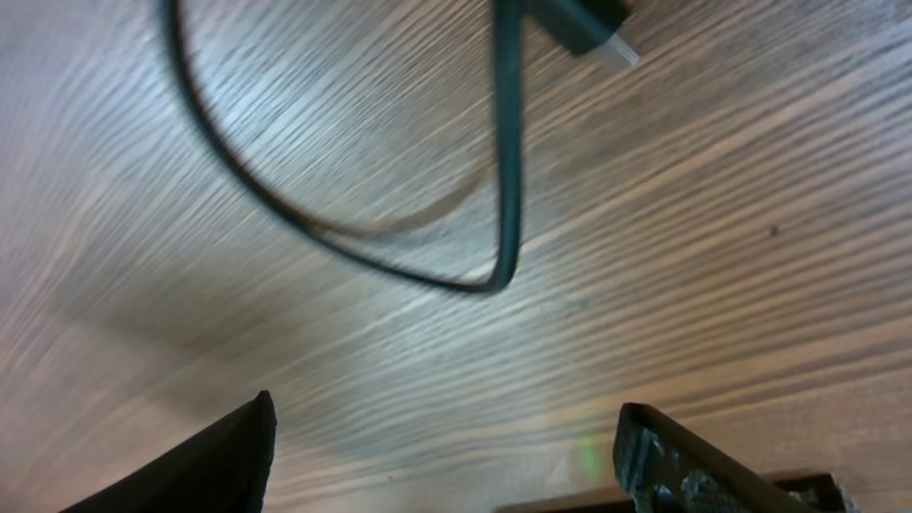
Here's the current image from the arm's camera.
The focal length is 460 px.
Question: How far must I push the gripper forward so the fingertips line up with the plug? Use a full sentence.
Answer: Ignoring sideways offset, the plug is ahead of the fingertips along the tool axis by 2.6in.

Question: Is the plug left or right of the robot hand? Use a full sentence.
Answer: Compared with the jaws, the plug is off to the right.

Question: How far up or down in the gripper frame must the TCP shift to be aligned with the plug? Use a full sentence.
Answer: In gripper coordinates, the vertical delta from the gripper's pointing axis to the plug is 3.0in up.

